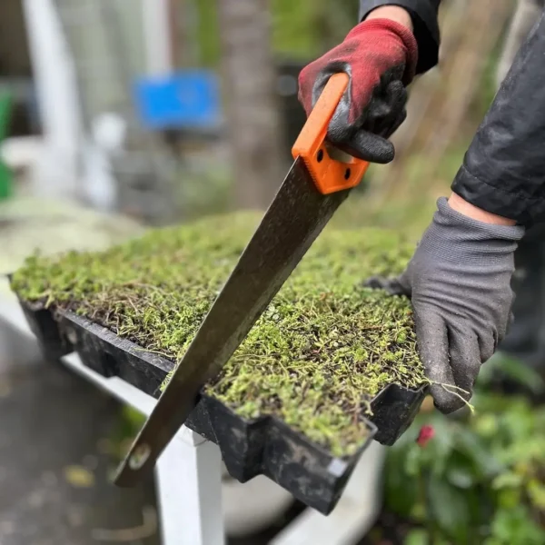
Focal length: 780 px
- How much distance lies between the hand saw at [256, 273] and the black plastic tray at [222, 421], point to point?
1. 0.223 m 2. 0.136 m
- 2.
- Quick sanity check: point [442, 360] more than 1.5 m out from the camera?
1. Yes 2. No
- 2.
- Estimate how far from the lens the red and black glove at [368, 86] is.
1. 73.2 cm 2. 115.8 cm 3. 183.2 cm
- 1.
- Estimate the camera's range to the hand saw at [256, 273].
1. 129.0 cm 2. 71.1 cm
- 2.
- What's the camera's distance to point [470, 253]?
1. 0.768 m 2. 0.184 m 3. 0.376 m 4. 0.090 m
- 1.
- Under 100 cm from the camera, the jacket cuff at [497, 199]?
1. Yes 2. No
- 1.
